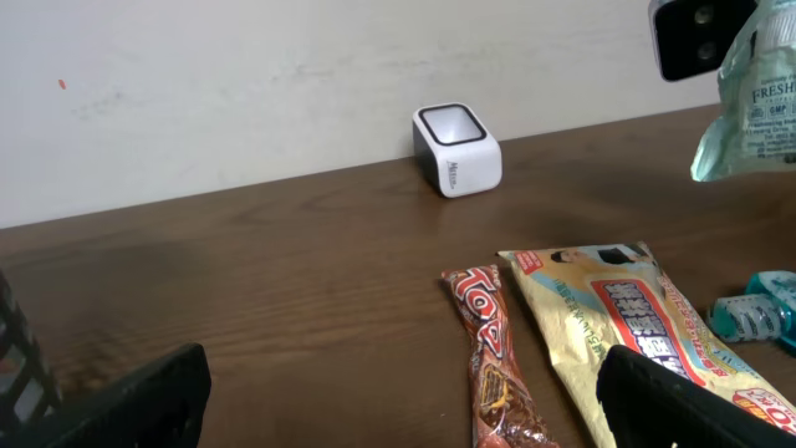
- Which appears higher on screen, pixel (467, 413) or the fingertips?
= the fingertips
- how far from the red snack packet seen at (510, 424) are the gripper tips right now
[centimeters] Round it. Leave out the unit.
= 17
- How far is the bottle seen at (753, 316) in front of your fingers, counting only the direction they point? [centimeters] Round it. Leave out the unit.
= 16
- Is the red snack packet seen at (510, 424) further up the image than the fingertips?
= no
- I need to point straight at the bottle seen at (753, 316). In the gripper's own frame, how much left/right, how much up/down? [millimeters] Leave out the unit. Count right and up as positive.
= (+252, -113)
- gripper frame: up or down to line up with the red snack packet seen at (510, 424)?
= down
